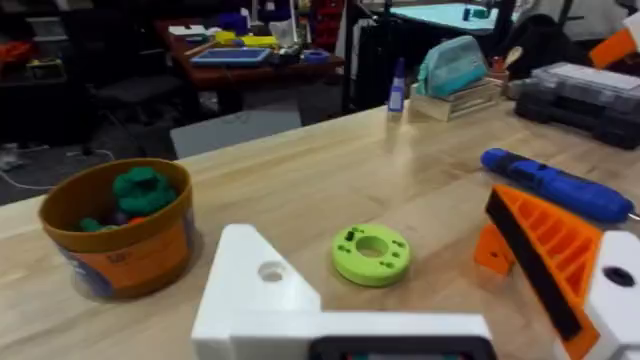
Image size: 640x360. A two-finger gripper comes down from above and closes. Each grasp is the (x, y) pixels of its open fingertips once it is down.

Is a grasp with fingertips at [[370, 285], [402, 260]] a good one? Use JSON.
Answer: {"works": false, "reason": "too_narrow"}

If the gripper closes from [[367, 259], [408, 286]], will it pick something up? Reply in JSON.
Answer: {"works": true}

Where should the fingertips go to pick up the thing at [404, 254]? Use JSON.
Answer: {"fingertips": [[318, 256], [377, 254]]}

